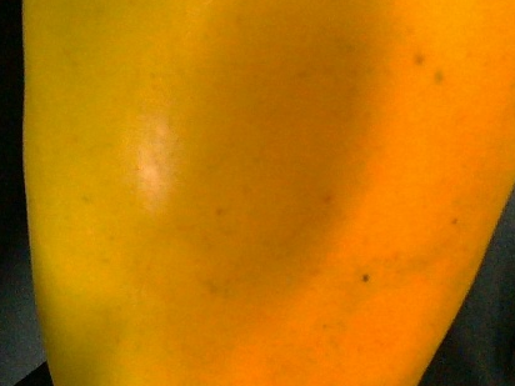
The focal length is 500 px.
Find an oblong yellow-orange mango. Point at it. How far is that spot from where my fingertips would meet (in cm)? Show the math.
Where the fingertips would meet: at (286, 322), depth ≈ 10.0 cm
Oblong yellow-orange mango: at (271, 205), depth ≈ 5.0 cm
Ahead = object depth - fingertip depth = 5.0 - 10.0 = -5.0 cm
Right of the fingertips ≈ -0.5 cm
Down from the fingertips ≈ -2.3 cm
Total distance = √(ahead² + right² + down²) = √((-5.0)² + (-0.5)² + (-2.3)²) = 5.5 cm
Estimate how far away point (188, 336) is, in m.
0.054
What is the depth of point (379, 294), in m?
0.054
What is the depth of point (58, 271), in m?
0.059
